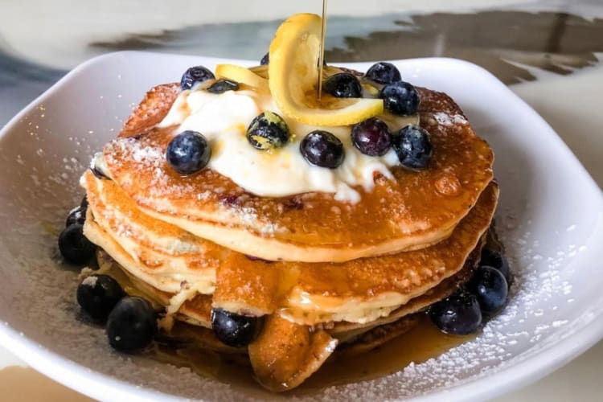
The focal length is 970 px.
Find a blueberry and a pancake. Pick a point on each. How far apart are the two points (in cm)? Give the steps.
Blueberry: pixel (131, 324), depth ~ 28.9 cm
Pancake: pixel (283, 280), depth ~ 28.6 cm
Offset across the image ~ 4.7 cm
Depth offset = 28.9 - 28.6 = 0.3 cm
Total distance = sqrt(offset across the image**2 + depth offset**2) = sqrt(4.7**2 + 0.3**2) = 4.7 cm
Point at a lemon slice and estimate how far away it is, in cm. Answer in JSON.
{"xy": [305, 78], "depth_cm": 30.9}
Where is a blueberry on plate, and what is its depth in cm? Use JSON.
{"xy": [457, 313], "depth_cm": 30.7}
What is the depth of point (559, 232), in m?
0.339
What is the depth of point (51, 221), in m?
0.345
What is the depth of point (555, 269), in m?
0.323
